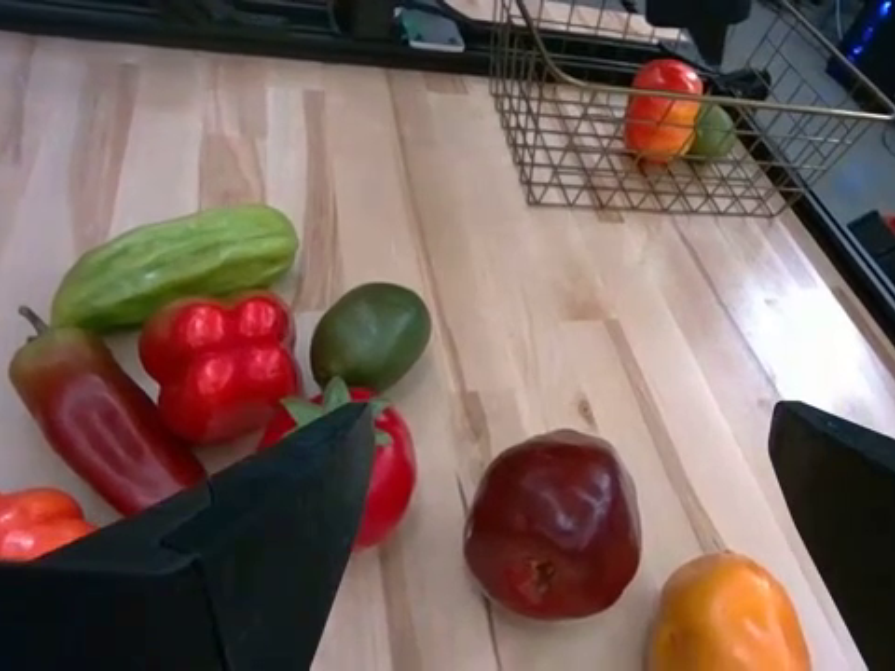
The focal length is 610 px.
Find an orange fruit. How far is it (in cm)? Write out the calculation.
Pixel: (739, 614)
Edges: (657, 611), (795, 611)
Size in the image = 795 - 657 = 138 px
True size: about 5.6 cm
Depth = focal length * true size / size in the image = 610 * 5.6 / 138 = 24.8 cm
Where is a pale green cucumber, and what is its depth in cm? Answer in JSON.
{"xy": [176, 265], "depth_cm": 30.2}
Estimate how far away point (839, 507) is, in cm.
8.7
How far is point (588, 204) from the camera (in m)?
0.48
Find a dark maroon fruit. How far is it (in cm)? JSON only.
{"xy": [550, 524], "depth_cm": 23.4}
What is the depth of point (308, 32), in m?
0.51
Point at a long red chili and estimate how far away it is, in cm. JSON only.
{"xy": [96, 424], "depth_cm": 24.9}
